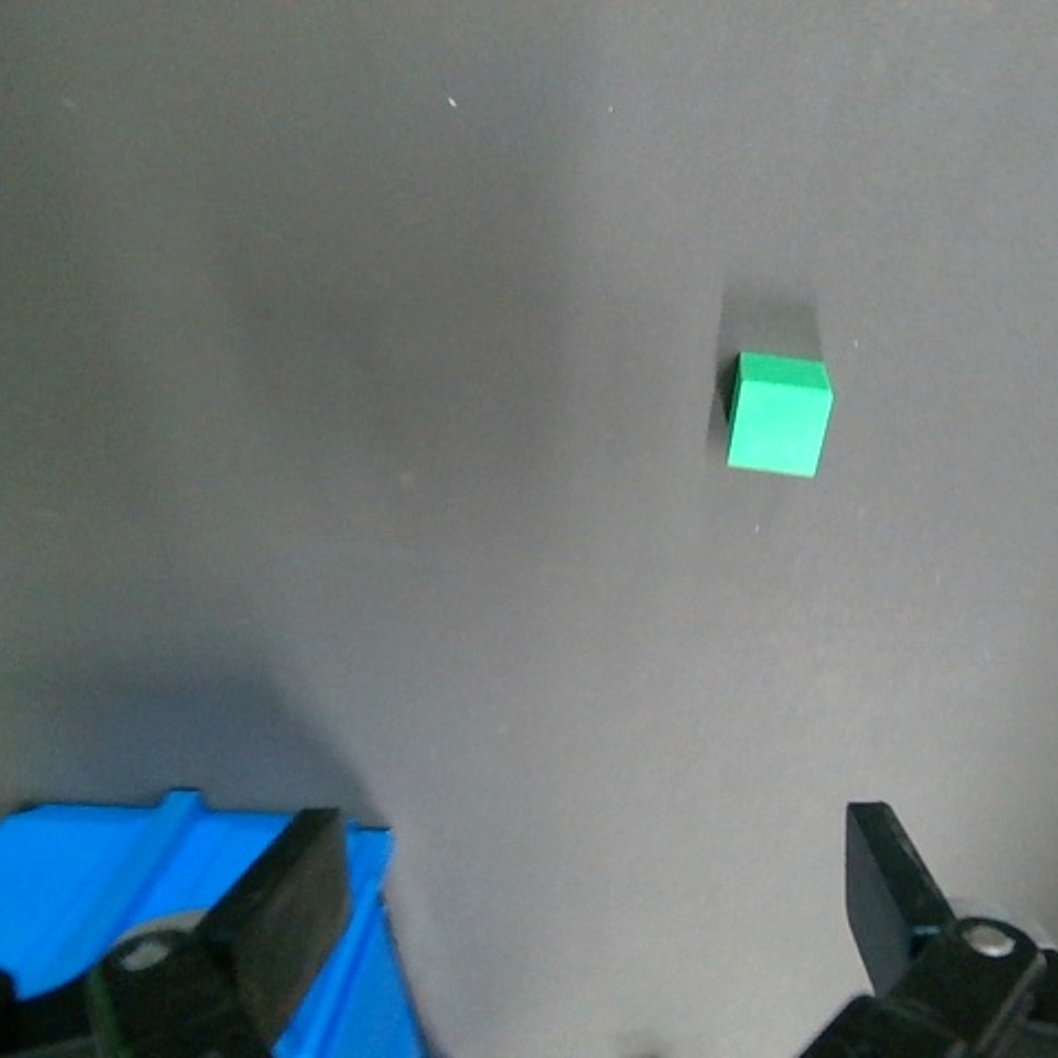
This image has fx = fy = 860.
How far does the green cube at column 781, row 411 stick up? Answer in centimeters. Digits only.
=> 3.5
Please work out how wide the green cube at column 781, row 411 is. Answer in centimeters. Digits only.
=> 3.6
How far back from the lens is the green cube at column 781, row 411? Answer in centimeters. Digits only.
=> 32.3
